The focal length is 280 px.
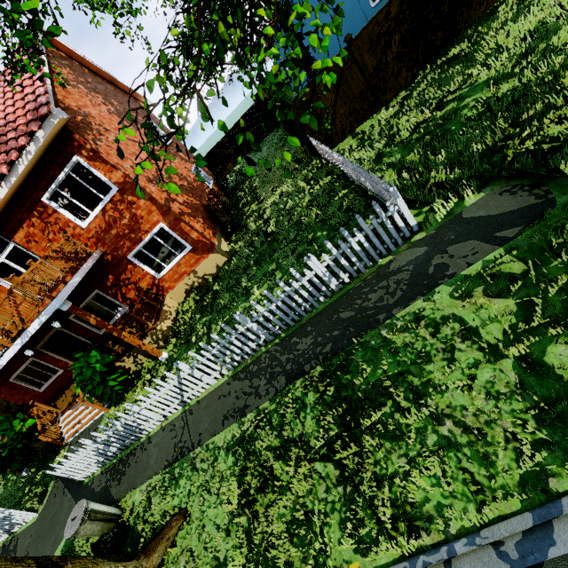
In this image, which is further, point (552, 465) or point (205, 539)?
point (205, 539)

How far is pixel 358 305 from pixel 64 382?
1519 centimetres

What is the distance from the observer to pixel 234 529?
4625 millimetres

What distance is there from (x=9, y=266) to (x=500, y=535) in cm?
1572

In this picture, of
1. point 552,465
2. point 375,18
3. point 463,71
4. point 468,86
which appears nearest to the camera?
point 552,465

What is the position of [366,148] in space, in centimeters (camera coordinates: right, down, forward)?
(273, -446, 935)

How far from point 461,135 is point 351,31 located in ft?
55.7

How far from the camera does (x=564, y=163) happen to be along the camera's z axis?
4648 millimetres

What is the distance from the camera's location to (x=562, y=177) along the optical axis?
14.8 feet

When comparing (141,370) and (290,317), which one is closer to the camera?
(290,317)

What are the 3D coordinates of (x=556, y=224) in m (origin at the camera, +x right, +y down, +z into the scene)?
(3.97, -0.88, 4.15)

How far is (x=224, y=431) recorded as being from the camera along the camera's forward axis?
605 centimetres

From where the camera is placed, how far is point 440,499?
127 inches

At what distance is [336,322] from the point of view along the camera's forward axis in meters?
5.74

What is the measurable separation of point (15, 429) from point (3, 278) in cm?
569

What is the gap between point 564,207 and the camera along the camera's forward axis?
13.8ft

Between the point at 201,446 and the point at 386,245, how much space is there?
19.3 feet

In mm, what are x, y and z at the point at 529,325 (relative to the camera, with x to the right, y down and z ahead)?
(3112, 523, 3602)

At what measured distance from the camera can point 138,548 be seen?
572 centimetres

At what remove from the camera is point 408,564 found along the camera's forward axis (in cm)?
305

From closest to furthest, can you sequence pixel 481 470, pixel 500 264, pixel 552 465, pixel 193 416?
pixel 552 465
pixel 481 470
pixel 500 264
pixel 193 416

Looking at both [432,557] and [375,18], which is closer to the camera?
[432,557]

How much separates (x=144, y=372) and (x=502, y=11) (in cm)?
1675
